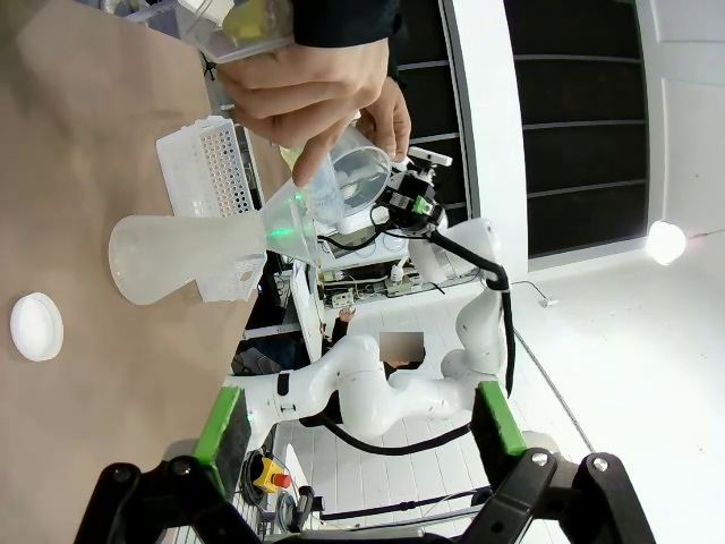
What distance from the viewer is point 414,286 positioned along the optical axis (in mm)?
5043

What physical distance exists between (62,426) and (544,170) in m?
5.114

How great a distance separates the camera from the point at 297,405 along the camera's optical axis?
85.1 cm

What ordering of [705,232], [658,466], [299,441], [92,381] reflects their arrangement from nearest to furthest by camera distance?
[92,381], [658,466], [299,441], [705,232]

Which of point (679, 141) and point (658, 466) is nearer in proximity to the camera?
point (658, 466)

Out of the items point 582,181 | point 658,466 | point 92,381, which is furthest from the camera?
point 582,181

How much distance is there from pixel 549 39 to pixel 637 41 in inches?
54.98

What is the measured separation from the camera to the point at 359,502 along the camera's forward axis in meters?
2.616

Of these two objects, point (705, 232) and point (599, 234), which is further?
point (599, 234)

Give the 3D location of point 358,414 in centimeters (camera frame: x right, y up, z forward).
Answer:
(-0.5, -27.4, 80.1)

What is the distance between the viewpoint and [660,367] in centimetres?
298.6

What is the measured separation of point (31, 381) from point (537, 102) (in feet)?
16.348

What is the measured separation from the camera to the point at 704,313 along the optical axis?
3401 millimetres

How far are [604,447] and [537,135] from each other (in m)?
3.448

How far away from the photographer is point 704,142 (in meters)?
3.287

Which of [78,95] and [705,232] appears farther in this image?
[705,232]

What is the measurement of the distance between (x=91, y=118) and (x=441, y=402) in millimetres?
836

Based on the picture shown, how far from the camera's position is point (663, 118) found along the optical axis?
3.920 m

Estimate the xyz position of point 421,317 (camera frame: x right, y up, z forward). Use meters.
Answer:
(0.687, -0.441, 4.570)

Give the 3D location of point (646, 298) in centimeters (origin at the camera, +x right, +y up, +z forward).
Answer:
(326.1, -22.8, 390.2)

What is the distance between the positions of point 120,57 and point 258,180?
4.346 ft

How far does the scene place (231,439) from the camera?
0.382 feet

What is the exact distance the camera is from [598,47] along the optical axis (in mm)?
3822
